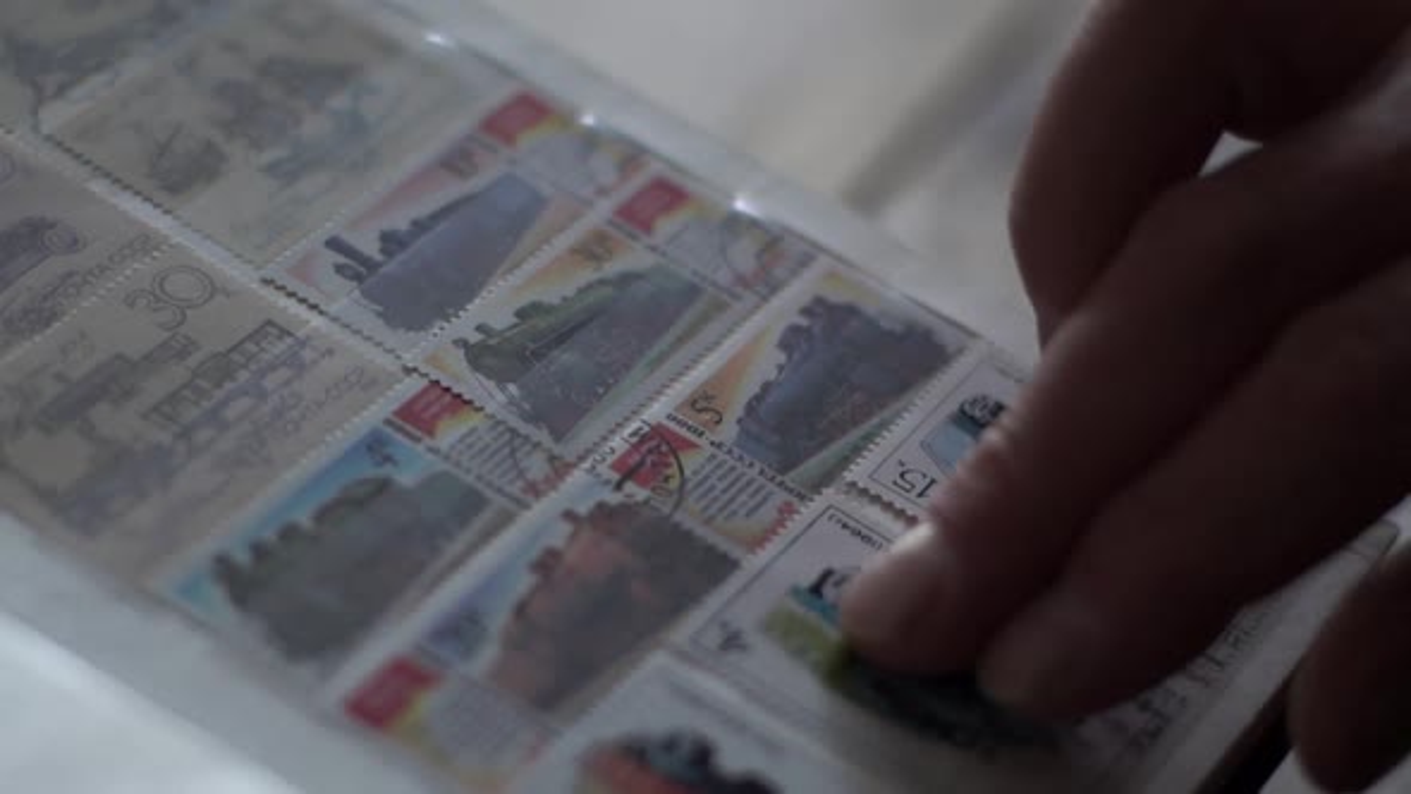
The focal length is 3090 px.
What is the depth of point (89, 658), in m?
0.35
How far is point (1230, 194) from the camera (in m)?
0.34
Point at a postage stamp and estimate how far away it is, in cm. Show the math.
Pixel: (536, 630)
Edges: (383, 730), (685, 529)
Apparent size = sqrt((685 - 383)^2 + (730 - 529)^2) = 363 px
True size: about 4.2 cm
Distance = focal length * true size / apparent size = 3090 * 4.2 / 363 = 35.8 cm
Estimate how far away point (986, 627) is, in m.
0.35
